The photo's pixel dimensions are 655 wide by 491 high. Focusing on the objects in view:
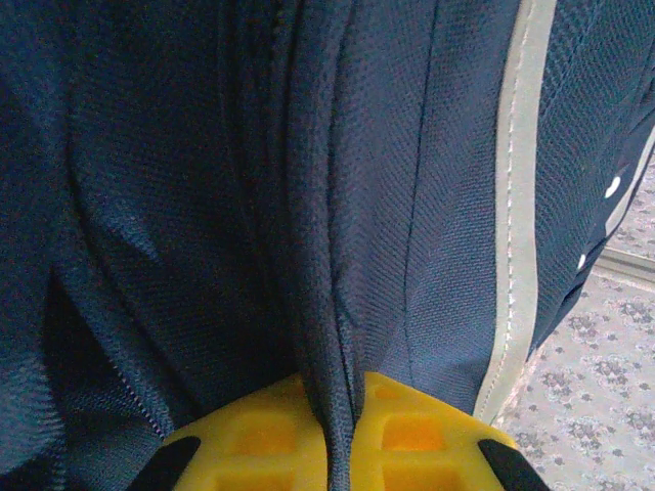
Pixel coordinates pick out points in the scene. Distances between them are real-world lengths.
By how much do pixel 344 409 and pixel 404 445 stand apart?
13 mm

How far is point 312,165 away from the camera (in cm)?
6.3

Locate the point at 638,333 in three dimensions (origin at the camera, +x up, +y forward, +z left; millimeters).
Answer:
(-150, 675, -532)

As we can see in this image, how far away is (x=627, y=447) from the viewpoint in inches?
24.60

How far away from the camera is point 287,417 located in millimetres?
70

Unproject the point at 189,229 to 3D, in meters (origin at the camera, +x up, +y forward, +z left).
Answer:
(0.003, 0.076, 0.026)

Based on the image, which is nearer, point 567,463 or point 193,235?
point 193,235

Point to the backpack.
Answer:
[256,205]

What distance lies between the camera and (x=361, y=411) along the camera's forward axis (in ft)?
0.234

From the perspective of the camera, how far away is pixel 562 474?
25.43 inches

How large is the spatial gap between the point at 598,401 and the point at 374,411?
2.545 feet

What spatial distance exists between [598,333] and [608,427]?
5.93 inches

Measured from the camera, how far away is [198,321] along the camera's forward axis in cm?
8.1

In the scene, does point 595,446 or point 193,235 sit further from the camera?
point 595,446

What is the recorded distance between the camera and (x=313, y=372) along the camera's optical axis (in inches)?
2.82

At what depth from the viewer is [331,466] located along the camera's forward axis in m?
0.067

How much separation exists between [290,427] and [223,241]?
36 mm

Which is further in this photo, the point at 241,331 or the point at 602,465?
the point at 602,465
